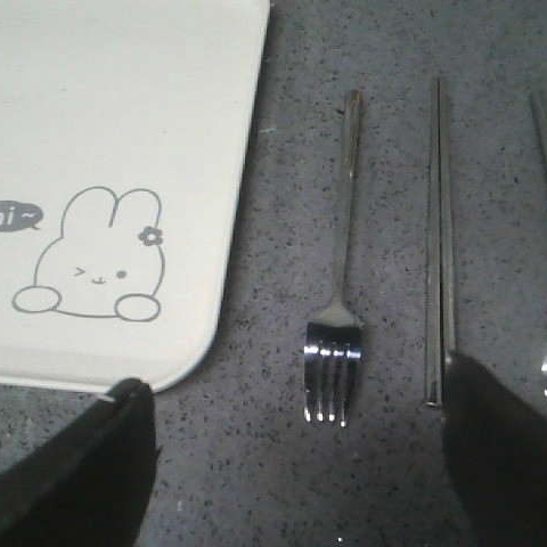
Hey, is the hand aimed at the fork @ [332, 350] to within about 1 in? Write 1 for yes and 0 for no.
0

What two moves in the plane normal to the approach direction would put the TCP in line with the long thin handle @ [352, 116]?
1.1 in to the right and 1.4 in up

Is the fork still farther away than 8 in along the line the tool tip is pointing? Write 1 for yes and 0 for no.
0

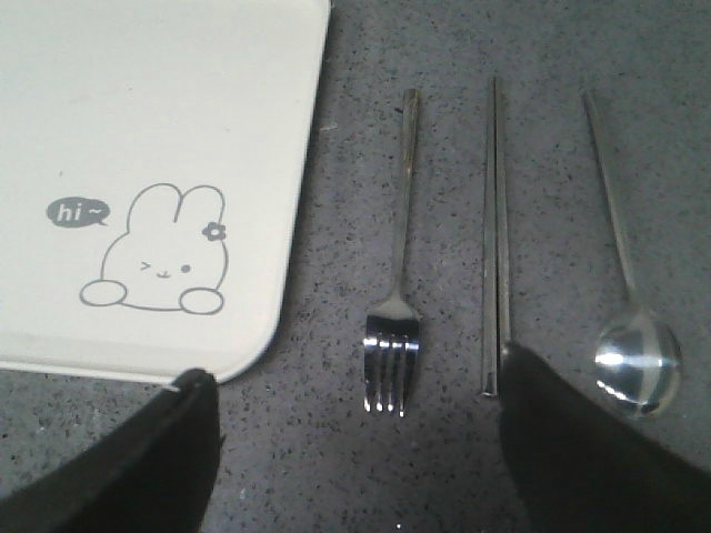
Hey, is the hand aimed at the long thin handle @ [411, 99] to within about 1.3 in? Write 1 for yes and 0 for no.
0

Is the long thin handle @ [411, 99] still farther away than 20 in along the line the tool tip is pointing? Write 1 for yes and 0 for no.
0

